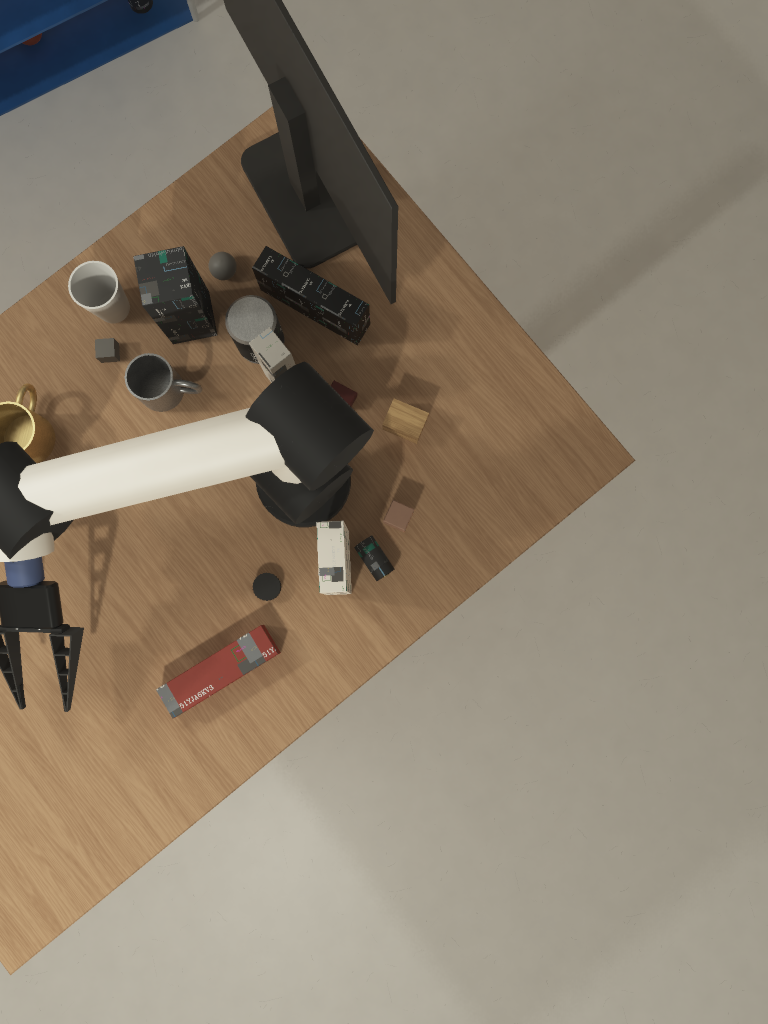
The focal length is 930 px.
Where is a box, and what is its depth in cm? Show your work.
Location: (218, 671)
Edge pixels: (164, 704), (271, 638)
Size in the image = sqrt((271 - 164)**2 + (704 - 638)**2) = 126 px
True size ~ 18.0 cm
Depth = focal length * true size / size in the image = 930 * 18.0 / 126 = 132.9 cm
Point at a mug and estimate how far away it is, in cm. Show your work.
Location: (155, 380)
Edge pixels: (129, 363), (180, 400)
Size in the image = sqrt((180 - 129)**2 + (400 - 363)**2) = 63 px
True size ~ 9.1 cm
Depth = focal length * true size / size in the image = 930 * 9.1 / 63 = 134.3 cm
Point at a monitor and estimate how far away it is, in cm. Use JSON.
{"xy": [310, 148], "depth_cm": 128.4}
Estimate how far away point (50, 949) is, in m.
2.113
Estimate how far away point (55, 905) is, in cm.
135.9
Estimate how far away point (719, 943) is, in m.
2.108
